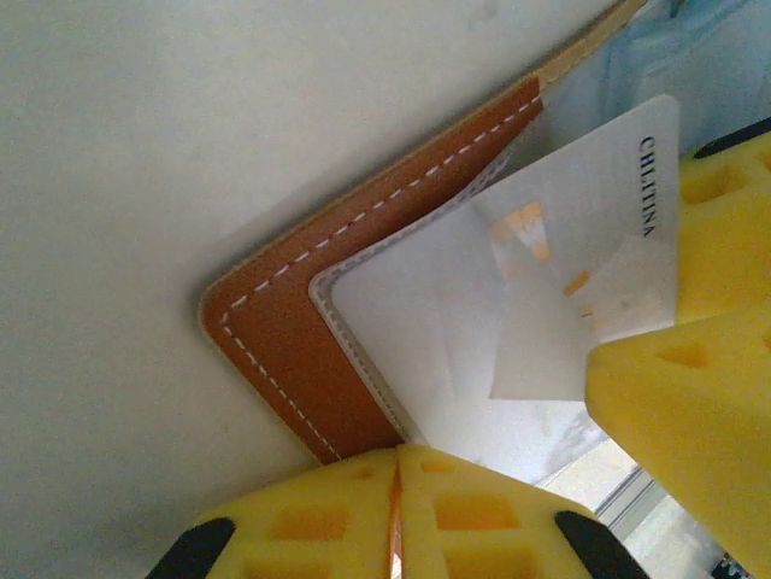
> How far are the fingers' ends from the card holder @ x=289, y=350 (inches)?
Approximately 1.5 inches
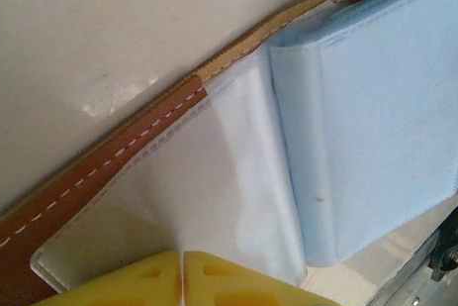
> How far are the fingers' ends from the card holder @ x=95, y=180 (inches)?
Approximately 1.4 inches
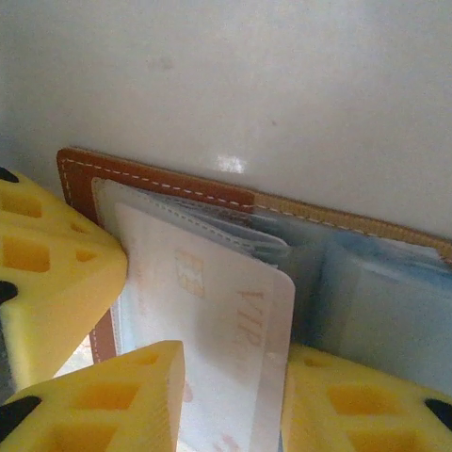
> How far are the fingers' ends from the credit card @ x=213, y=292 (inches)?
Approximately 0.8 inches
